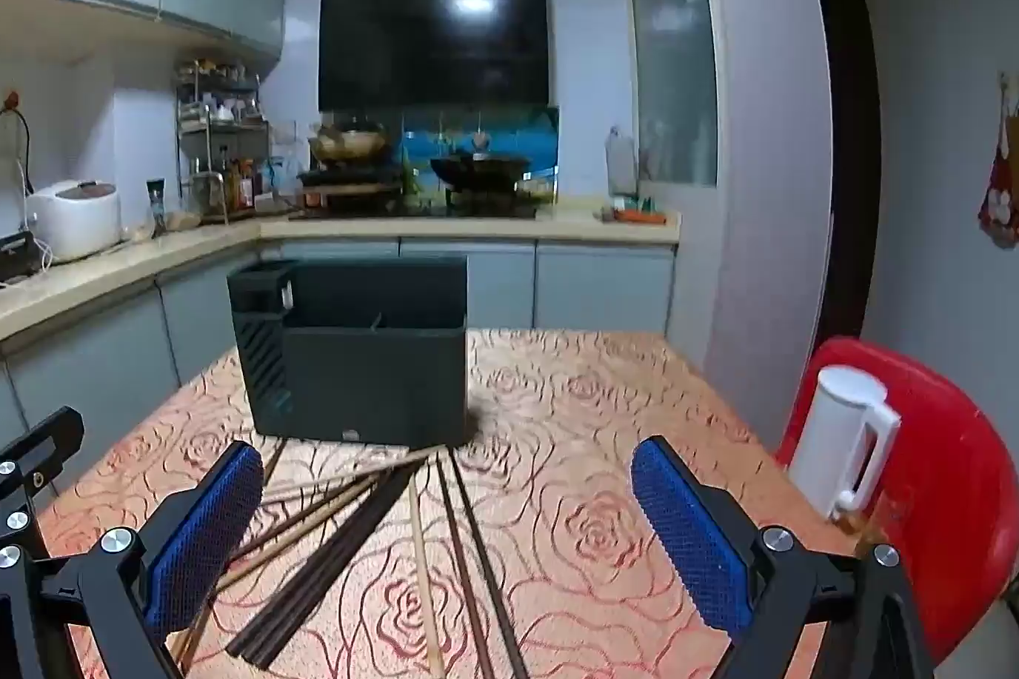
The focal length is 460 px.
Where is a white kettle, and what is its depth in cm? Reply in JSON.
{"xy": [814, 469], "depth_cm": 51.0}
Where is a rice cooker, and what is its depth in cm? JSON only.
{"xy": [73, 218], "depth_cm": 84.3}
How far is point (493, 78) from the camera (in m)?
1.42
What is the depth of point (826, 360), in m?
0.63
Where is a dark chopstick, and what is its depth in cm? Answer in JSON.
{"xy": [456, 543], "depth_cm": 29.1}
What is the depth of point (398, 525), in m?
0.31
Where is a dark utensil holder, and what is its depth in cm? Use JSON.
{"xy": [349, 349], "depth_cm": 37.5}
